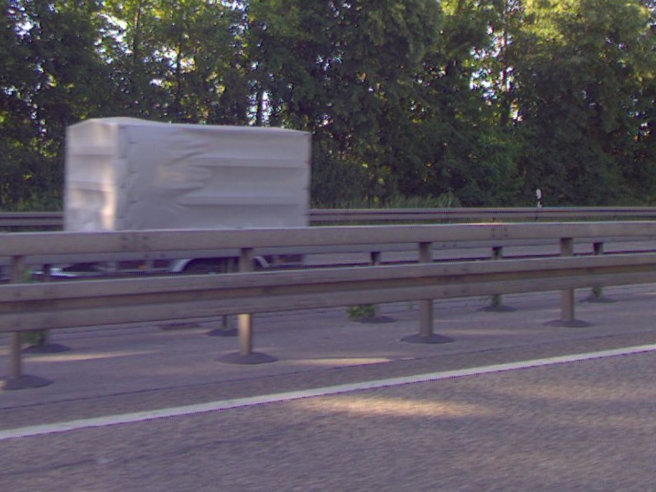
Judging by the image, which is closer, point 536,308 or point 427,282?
point 427,282

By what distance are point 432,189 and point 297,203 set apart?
22090 mm

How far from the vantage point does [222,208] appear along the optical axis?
11.6 m

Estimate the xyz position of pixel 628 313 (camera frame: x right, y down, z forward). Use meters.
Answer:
(3.15, 0.66, 10.22)

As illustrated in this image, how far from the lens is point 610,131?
3775 cm

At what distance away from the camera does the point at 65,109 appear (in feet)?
76.0

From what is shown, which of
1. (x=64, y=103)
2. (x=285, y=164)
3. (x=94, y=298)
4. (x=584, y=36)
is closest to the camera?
(x=94, y=298)

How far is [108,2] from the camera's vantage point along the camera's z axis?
27987 millimetres

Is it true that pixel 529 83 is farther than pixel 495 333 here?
Yes

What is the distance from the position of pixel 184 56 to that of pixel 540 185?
14949 mm

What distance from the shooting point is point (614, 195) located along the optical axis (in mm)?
37465

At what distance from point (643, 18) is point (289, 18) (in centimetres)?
2054

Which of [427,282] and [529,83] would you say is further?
[529,83]

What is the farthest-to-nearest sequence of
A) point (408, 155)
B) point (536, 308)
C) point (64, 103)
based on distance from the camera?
point (408, 155) > point (64, 103) > point (536, 308)

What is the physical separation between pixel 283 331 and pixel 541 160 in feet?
95.4

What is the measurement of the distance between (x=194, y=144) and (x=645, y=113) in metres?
31.2

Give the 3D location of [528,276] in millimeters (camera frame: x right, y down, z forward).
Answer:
(1878, 257, 8942)

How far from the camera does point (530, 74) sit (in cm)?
3466

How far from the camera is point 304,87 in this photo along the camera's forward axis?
1077 inches

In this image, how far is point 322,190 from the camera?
42.1 ft

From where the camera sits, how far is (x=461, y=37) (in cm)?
3193

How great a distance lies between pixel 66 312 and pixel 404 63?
23284 millimetres

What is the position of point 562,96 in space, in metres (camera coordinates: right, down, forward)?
(8.69, -5.52, 34.82)
